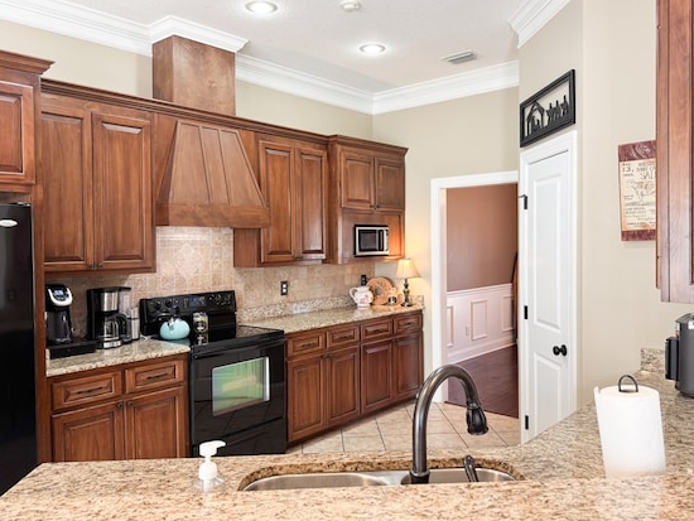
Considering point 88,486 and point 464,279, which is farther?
point 464,279

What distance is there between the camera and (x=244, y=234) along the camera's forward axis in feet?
14.5

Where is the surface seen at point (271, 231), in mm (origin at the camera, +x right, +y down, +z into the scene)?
(-581, -226, 4428)

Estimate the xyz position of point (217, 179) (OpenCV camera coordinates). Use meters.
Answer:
(-0.89, -0.56, 3.92)

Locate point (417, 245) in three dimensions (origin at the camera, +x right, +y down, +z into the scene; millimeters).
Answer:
(682, -149, 5543)

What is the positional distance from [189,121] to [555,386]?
2.86 metres

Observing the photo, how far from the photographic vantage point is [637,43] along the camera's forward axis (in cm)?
268

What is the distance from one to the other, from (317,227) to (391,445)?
1.84m

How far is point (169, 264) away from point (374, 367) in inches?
77.2

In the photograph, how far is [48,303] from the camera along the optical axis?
3198mm

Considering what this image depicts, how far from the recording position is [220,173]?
3942 mm

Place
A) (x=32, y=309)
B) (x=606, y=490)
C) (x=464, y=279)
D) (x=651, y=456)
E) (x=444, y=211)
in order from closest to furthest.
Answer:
1. (x=606, y=490)
2. (x=651, y=456)
3. (x=32, y=309)
4. (x=444, y=211)
5. (x=464, y=279)

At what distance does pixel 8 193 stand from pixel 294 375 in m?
2.24

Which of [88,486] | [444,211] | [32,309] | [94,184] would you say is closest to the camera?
[88,486]

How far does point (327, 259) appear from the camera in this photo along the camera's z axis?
4946 millimetres

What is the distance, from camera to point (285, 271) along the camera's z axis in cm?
495

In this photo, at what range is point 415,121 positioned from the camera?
5.51m

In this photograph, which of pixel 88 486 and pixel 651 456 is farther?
pixel 88 486

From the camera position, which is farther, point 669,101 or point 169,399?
point 169,399

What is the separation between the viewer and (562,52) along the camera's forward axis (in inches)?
125

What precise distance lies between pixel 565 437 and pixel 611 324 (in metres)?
1.19

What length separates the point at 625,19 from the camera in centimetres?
274

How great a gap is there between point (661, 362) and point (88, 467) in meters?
2.38
